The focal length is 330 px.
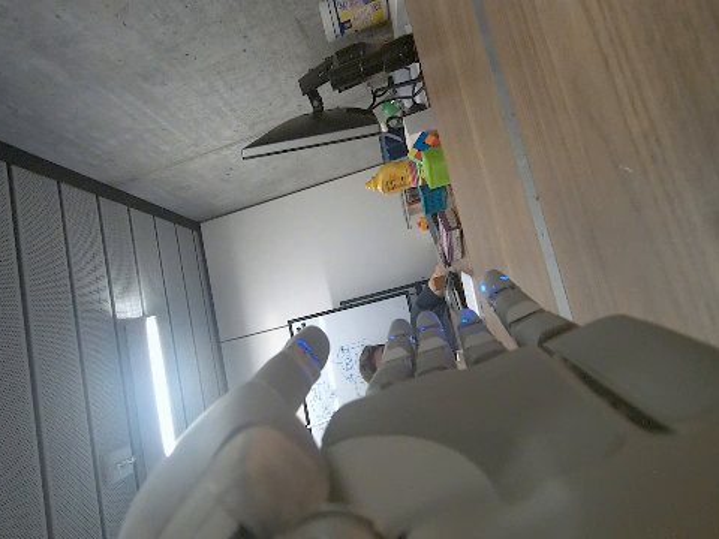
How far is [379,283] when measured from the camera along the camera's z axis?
7.484 feet

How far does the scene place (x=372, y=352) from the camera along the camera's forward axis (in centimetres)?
163.5

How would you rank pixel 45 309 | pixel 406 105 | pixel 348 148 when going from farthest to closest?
pixel 348 148
pixel 45 309
pixel 406 105

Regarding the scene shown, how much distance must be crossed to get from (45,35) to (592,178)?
58.59 inches

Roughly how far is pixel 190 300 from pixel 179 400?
0.63 metres

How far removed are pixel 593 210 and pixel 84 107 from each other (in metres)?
1.73

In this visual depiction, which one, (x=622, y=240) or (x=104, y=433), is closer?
(x=622, y=240)

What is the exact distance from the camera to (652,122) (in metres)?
0.15

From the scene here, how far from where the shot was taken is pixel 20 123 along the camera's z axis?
128.0cm

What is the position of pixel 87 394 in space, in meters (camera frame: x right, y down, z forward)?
(-1.229, 0.520, 1.413)

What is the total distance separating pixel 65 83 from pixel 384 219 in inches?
67.25

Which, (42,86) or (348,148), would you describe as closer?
(42,86)

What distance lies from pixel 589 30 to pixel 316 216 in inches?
89.85

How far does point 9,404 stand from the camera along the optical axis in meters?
1.14

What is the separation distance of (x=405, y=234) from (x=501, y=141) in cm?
199.3

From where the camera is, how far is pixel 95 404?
1.43m

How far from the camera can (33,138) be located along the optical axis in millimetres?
1361

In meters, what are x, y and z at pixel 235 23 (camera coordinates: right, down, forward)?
(-0.416, -0.753, 1.125)

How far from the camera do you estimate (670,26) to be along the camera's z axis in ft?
0.43

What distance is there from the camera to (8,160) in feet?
4.41

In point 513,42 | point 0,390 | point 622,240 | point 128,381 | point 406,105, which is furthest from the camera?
point 128,381

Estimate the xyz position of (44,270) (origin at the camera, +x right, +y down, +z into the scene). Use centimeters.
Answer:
(-137.1, 0.4, 137.4)

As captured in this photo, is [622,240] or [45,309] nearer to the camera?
[622,240]
